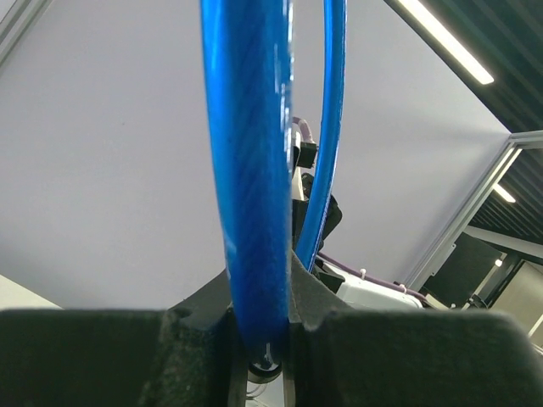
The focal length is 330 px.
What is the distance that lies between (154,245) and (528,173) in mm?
3741

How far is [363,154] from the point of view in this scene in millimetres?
779

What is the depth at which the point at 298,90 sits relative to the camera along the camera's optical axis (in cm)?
72.1

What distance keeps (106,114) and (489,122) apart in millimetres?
910

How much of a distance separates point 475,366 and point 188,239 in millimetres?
751

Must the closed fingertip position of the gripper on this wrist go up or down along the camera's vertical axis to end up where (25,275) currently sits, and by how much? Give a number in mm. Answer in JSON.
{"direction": "down", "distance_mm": 126}

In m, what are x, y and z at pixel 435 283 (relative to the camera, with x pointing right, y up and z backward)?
(0.465, -0.218, -0.942)

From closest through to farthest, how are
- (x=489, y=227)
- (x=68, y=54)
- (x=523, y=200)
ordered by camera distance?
1. (x=68, y=54)
2. (x=523, y=200)
3. (x=489, y=227)

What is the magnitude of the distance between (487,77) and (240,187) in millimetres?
2934

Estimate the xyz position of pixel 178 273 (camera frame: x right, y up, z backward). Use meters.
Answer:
(-0.219, -0.150, -0.755)

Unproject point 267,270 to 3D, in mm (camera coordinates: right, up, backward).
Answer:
(-1, -13, -69)

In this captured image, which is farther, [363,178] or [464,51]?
[464,51]

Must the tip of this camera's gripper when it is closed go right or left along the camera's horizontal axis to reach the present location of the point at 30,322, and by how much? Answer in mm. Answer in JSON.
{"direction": "left", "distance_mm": 21}

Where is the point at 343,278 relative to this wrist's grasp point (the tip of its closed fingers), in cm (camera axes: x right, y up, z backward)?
(8.9, -6.9, -25.9)

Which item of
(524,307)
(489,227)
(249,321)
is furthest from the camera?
(489,227)

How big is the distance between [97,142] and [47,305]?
0.345m

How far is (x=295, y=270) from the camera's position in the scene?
0.348 ft

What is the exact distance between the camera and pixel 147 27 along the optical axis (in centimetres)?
67.6

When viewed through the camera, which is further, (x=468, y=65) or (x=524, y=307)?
(x=524, y=307)

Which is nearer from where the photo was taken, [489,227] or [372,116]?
[372,116]

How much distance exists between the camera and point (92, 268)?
716 mm

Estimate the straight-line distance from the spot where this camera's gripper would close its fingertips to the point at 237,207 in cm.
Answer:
9.0

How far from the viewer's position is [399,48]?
0.752m

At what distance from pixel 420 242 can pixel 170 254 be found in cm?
62.1

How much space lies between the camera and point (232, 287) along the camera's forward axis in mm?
73

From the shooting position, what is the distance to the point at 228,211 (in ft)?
0.205

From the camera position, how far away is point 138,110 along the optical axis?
0.694 metres
